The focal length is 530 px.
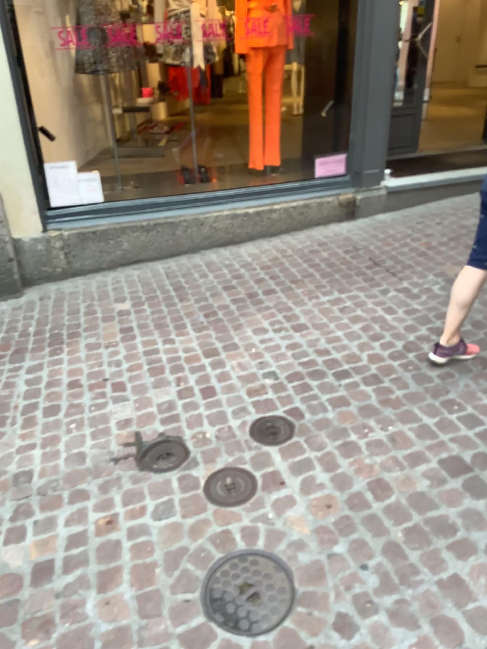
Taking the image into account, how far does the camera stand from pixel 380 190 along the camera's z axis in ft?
14.9

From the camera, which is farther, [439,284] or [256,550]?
[439,284]

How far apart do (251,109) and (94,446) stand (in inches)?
126

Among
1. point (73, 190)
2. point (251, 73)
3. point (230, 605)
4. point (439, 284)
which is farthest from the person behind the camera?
point (251, 73)

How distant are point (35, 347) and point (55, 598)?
1.71m

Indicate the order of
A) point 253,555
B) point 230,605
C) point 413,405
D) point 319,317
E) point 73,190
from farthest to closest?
point 73,190 → point 319,317 → point 413,405 → point 253,555 → point 230,605

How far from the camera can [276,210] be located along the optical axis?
14.2 feet

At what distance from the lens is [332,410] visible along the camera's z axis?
7.89ft

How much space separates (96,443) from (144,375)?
1.69 feet

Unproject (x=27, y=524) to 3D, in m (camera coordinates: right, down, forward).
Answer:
(-0.80, 0.77, 1.97)

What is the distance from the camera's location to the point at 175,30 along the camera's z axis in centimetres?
380

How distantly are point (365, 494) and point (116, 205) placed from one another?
290 centimetres

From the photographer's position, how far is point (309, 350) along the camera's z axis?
2848 mm

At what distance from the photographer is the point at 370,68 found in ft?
13.3

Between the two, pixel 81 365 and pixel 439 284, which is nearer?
pixel 81 365

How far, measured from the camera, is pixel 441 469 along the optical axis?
2.02 m

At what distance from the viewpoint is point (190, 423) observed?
94.7 inches

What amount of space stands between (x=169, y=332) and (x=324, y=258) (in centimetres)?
137

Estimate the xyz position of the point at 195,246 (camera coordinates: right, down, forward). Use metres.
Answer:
(-0.37, -0.56, 4.16)

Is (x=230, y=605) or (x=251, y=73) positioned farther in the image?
(x=251, y=73)

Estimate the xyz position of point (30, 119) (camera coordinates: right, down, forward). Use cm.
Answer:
(-142, -133, 354)

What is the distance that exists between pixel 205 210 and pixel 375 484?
2708mm

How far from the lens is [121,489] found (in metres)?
2.08
